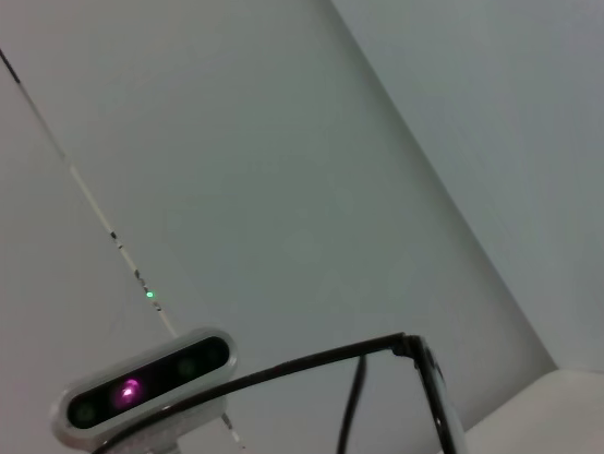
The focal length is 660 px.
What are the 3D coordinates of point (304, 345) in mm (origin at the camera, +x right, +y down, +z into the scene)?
(4, 151, 839)

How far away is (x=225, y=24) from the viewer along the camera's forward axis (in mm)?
833

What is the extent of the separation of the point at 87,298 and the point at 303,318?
0.858 feet

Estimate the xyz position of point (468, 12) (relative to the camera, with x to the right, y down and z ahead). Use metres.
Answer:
(0.163, -0.210, 0.647)

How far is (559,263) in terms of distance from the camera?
72.5 centimetres

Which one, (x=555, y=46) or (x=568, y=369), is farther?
(x=568, y=369)

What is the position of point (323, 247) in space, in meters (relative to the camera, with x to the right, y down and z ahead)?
(0.028, 0.026, 0.856)

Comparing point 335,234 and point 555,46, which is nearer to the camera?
point 555,46

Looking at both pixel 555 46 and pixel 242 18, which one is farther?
pixel 242 18

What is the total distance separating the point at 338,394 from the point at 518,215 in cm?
30.9

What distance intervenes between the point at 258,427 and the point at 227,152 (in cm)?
33.8

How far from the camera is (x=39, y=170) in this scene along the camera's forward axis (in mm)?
767

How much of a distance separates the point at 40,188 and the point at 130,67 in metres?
0.181

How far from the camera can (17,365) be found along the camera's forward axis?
747 mm

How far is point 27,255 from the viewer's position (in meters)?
0.763

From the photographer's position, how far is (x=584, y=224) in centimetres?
67.0

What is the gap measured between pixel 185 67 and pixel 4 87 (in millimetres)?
208

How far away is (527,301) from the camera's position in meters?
0.844

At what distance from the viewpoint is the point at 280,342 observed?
0.832m

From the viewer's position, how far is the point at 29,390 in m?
0.748

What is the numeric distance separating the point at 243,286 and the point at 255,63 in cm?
28.2
